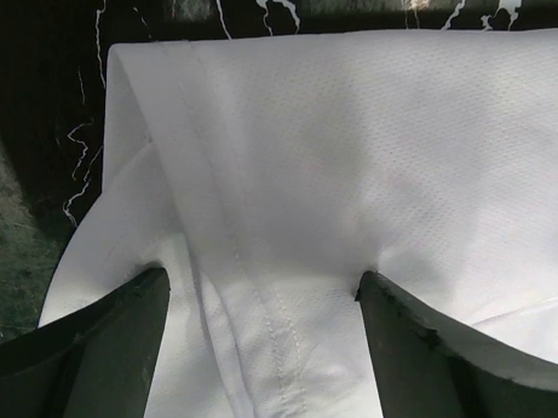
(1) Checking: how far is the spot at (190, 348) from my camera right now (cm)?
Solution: 15.6 centimeters
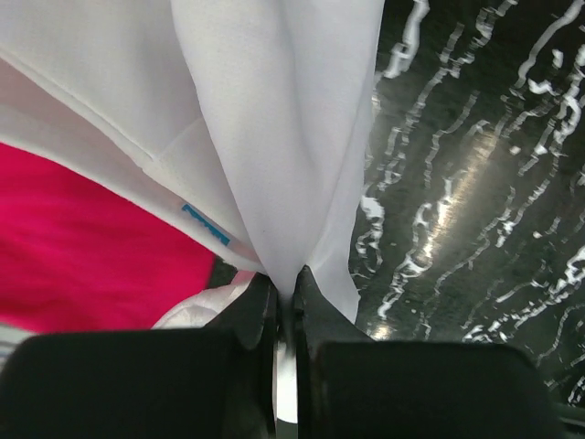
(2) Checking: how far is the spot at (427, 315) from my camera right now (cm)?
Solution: 36.4 centimeters
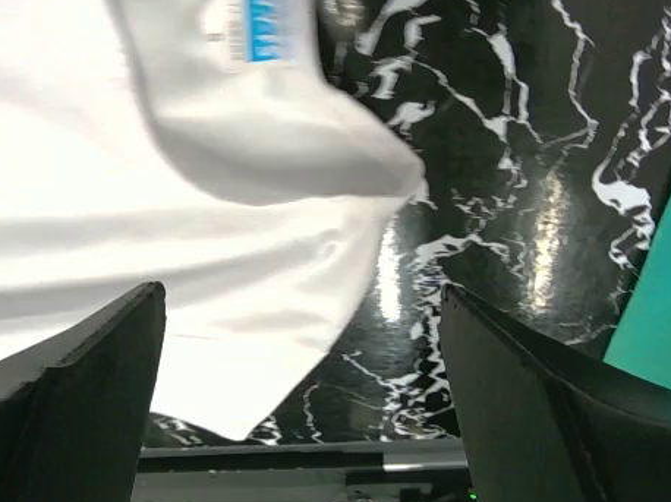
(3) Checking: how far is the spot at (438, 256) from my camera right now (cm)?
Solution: 27.7 centimeters
